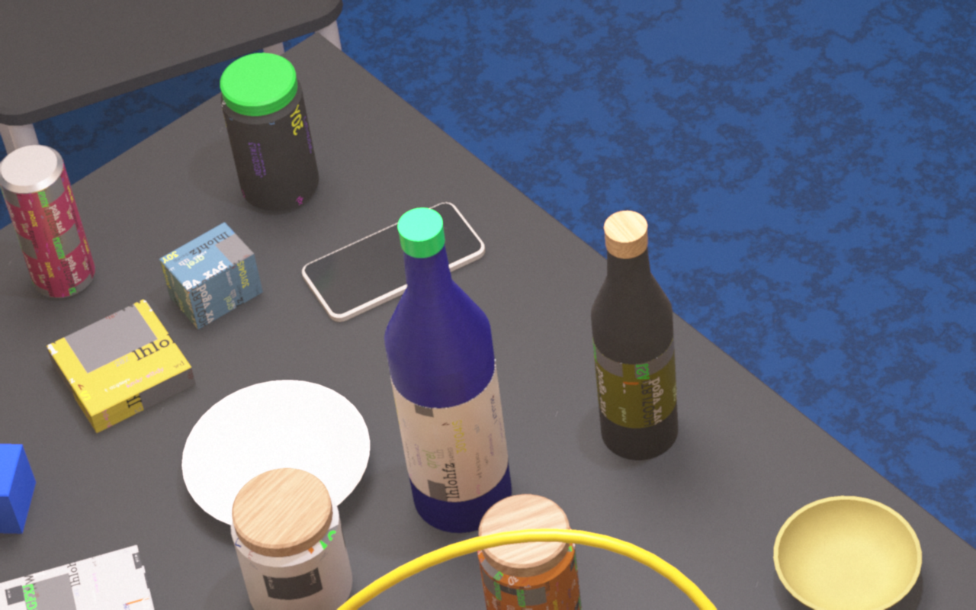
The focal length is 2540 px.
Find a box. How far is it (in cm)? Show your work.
Pixel: (211, 275)
Edges: (171, 298), (252, 252)
Apparent size = sqrt((252 - 171)**2 + (298 - 252)**2) = 93 px
Real size ~ 8.0 cm
Depth = focal length * real size / apparent size = 2540 * 8.0 / 93 = 218.5 cm
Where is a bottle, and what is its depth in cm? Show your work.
Pixel: (634, 347)
Edges: (593, 338), (673, 333)
Apparent size = sqrt((673 - 593)**2 + (338 - 333)**2) = 80 px
Real size ~ 5.9 cm
Depth = focal length * real size / apparent size = 2540 * 5.9 / 80 = 187.3 cm
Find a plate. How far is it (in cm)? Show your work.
Pixel: (274, 441)
Edges: (182, 465), (367, 432)
Apparent size = sqrt((367 - 182)**2 + (465 - 432)**2) = 188 px
Real size ~ 14.4 cm
Depth = focal length * real size / apparent size = 2540 * 14.4 / 188 = 194.6 cm
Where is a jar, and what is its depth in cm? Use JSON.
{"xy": [529, 563], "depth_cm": 174.0}
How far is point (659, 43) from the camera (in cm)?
358.0
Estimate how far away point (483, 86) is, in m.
3.554
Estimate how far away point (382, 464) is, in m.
1.962
